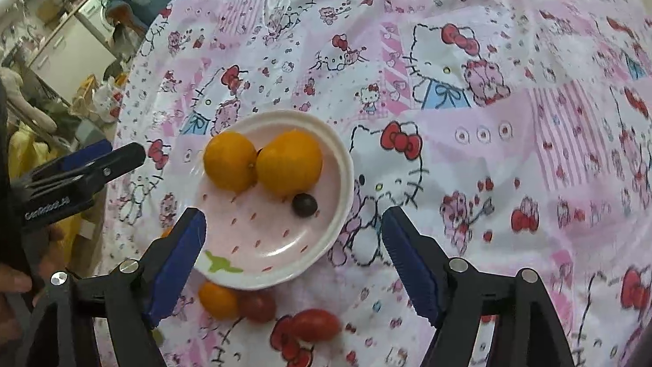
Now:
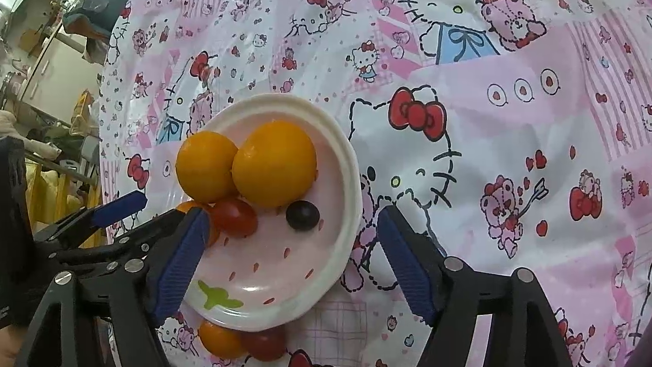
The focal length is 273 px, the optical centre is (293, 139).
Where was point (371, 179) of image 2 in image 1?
[361, 184]
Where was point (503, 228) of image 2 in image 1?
[456, 231]
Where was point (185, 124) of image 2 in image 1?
[211, 122]
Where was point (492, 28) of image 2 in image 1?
[469, 87]
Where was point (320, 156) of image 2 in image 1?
[325, 163]
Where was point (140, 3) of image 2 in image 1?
[180, 8]
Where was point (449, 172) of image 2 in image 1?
[418, 183]
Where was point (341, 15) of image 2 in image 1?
[356, 60]
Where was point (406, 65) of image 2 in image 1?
[399, 106]
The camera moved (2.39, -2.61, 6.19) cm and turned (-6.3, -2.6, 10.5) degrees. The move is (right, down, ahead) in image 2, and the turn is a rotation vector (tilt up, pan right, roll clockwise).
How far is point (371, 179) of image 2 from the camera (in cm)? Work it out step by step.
Same point in image 1: (361, 184)
Lens distortion: small
With the camera's turn undone = (361, 184) rotated by (6.3, 2.6, -10.5) degrees = (378, 140)
Disparity in y = 140 - 179 = -39 px
Pixels from centre = 140 - 139 = 1 px
Depth = (focal length · move down - pixels from centre · move ahead) / disparity = (273 · (-2.61) - 1 · 6.19) / (-39) = (-712.53 - 6.19) / (-39) = -718.72 / (-39) = 18.4 cm
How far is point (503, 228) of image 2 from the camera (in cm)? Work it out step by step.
Same point in image 1: (456, 231)
Lens distortion: too large to triangulate
Depth by eye ≈ 12.2 cm
